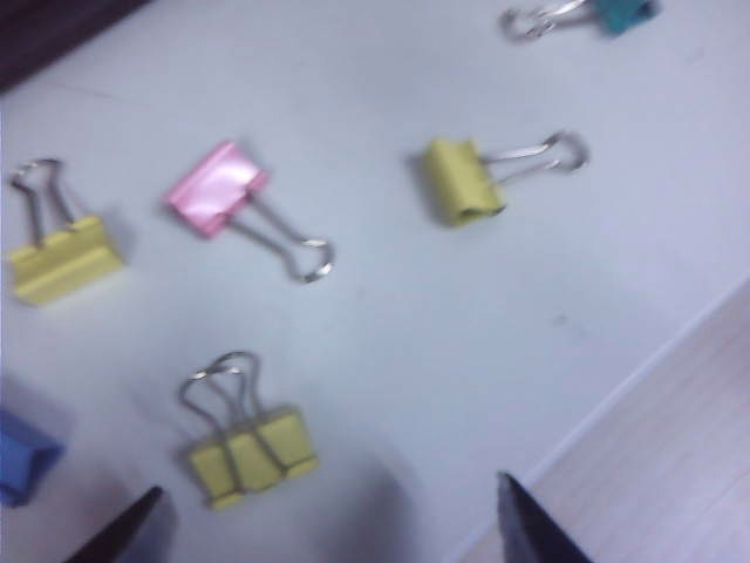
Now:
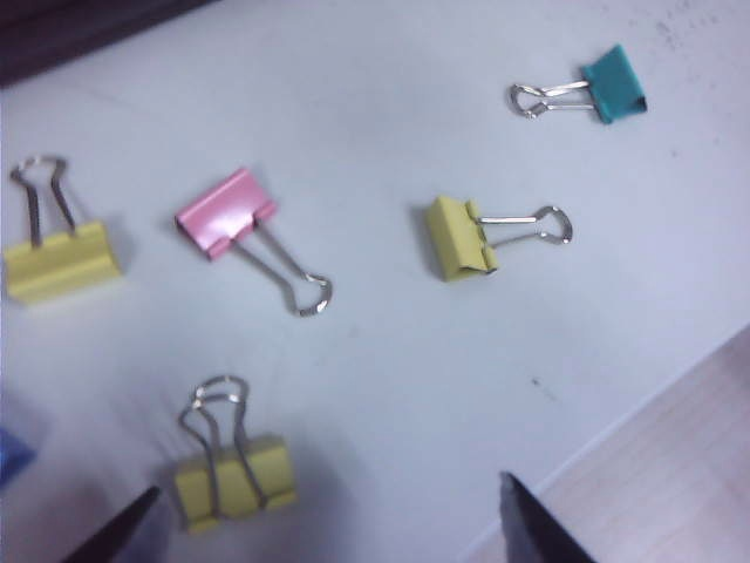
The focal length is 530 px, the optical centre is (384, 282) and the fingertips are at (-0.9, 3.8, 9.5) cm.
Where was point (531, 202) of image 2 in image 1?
[540, 129]
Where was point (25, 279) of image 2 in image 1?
[30, 280]
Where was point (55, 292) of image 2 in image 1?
[61, 290]
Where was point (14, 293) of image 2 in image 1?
[22, 295]
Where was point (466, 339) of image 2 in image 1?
[478, 285]
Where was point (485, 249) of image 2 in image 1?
[492, 187]
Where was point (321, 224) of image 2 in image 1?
[316, 187]
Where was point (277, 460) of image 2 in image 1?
[291, 430]
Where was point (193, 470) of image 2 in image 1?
[208, 448]
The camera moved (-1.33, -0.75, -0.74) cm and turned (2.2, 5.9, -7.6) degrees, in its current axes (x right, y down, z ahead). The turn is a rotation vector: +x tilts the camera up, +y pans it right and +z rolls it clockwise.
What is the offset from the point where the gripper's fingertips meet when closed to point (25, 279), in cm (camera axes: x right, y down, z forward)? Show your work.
Match in image 1: (30, 280)
Lens distortion: small
Corrected for the turn = (30, 280) rotated by (-2.2, -5.9, 7.6) degrees = (-52, 247)
Disparity in x = -52 − 25 = -77 px
Pixels from centre = -52 − 384 = -436 px
Depth = (focal length × move right − pixels from centre × move ahead) ÷ disparity = (530 × (-1.33) − (-436) × (-0.74)) ÷ (-77) = (-704.9 − 322.64) ÷ (-77) = -1027.54 ÷ (-77) = 13.3 cm
Right of the camera = (x − centre x) × depth ÷ focal length = (25 − 384) × 13.3 ÷ 530 = -9.0 cm
Down from the camera = (y − centre y) × depth ÷ focal length = (279 − 282) × 13.3 ÷ 530 = -0.1 cm
From the fingertips = (right, down, depth) − fingertips = (-9.0, -0.1, 13.3) − (-0.9, 3.8, 9.5) = (-8.1, -3.9, 3.8) cm
Between the fingers? no
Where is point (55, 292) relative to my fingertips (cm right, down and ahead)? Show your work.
Match in image 1: (61, 290)
Lens distortion: small
Corrected for the turn = (61, 290) rotated by (-2.2, -5.9, 7.6) degrees = (-18, 262)
Disparity in x = -18 − 55 = -73 px
Pixels from centre = -18 − 384 = -402 px
Depth = (focal length × move right − pixels from centre × move ahead) ÷ disparity = (530 × (-1.33) − (-402) × (-0.74)) ÷ (-73) = (-704.9 − 297.48) ÷ (-73) = -1002.38 ÷ (-73) = 13.7 cm
Right of the camera = (x − centre x) × depth ÷ focal length = (55 − 384) × 13.7 ÷ 530 = -8.5 cm
Down from the camera = (y − centre y) × depth ÷ focal length = (292 − 282) × 13.7 ÷ 530 = 0.3 cm
From the fingertips = (right, down, depth) − fingertips = (-8.5, 0.3, 13.7) − (-0.9, 3.8, 9.5) = (-7.6, -3.5, 4.2) cm
Between the fingers? no
